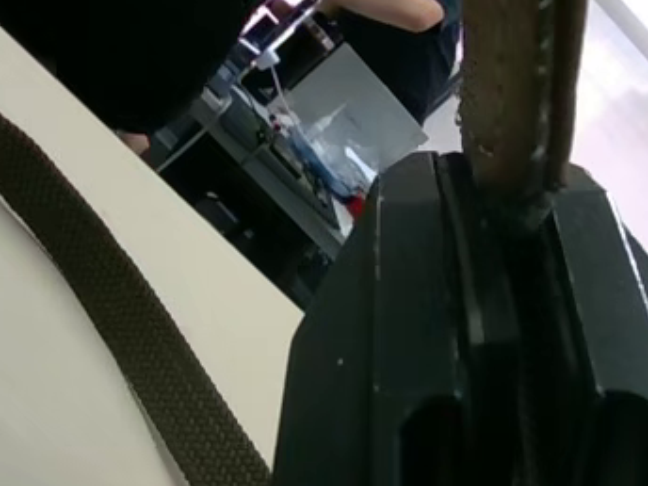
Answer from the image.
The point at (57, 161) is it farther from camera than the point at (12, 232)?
yep

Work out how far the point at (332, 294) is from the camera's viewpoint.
2.7 inches

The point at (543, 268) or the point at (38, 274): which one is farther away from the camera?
the point at (38, 274)

